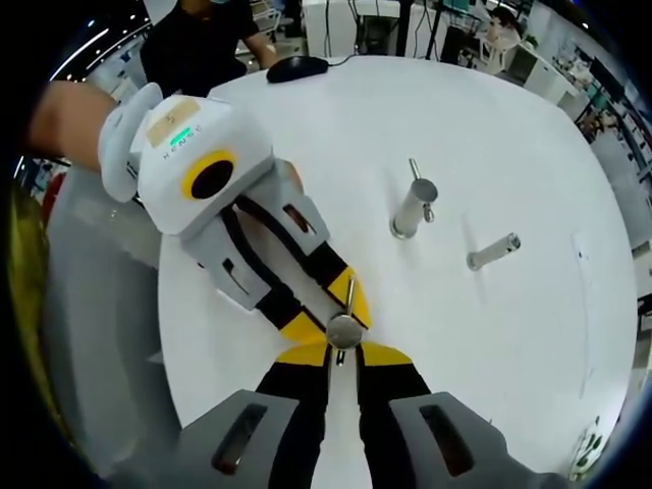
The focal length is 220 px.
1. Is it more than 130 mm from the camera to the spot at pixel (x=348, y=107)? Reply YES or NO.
YES.
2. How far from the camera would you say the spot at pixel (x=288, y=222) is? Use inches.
5.2 in.
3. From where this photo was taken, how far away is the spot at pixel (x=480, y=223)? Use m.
0.191 m.
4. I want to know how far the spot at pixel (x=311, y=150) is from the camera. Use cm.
22.5 cm.
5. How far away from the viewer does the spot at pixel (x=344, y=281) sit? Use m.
0.142 m.
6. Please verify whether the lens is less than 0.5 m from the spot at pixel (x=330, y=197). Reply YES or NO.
YES.
